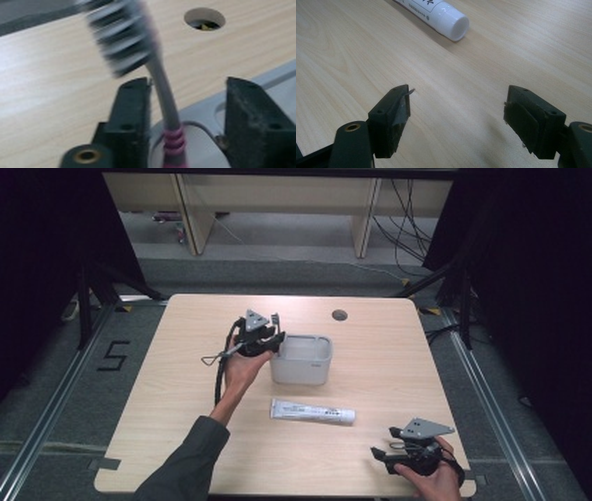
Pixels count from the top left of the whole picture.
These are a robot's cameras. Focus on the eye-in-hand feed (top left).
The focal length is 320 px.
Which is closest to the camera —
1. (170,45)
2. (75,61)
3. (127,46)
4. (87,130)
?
(127,46)

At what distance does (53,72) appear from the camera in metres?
0.312

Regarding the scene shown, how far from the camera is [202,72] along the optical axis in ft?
1.033

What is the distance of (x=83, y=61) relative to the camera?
324 mm

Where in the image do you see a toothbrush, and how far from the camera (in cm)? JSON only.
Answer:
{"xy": [165, 96], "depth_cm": 9.2}

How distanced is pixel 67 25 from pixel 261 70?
0.719 ft

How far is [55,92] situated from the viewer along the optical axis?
0.294 m

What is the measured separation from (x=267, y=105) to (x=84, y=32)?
0.300 metres

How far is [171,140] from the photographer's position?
3.71 inches

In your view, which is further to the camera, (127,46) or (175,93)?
(175,93)

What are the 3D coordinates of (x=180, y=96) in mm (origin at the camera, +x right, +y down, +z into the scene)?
(30, 11, 292)

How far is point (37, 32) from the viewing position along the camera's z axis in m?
0.359

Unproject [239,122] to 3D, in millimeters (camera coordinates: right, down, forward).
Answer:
(26, 11, 88)

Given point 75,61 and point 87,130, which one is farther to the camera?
point 75,61

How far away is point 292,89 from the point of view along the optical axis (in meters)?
0.160

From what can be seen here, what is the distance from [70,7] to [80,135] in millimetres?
1422

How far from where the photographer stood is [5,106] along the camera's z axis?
281mm

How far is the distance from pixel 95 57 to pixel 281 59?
7.69 inches
